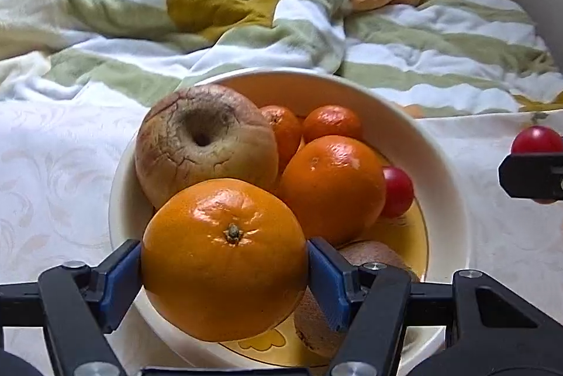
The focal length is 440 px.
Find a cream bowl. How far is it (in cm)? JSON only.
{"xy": [442, 173], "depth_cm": 23.9}
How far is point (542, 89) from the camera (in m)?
0.616
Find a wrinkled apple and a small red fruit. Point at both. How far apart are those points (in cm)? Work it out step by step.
Wrinkled apple: pixel (206, 144), depth ≈ 20.0 cm
Small red fruit: pixel (399, 191), depth ≈ 23.3 cm
Gap across the image ≈ 11.0 cm
Depth gap = 23.3 − 20.0 = 3.3 cm
Total distance = √(gap across the image² + depth gap²) = √(11.0² + 3.3²) = 11.5 cm
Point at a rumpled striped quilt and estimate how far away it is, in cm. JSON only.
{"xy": [168, 3], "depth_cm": 61.3}
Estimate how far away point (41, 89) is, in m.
0.544
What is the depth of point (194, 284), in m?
0.117
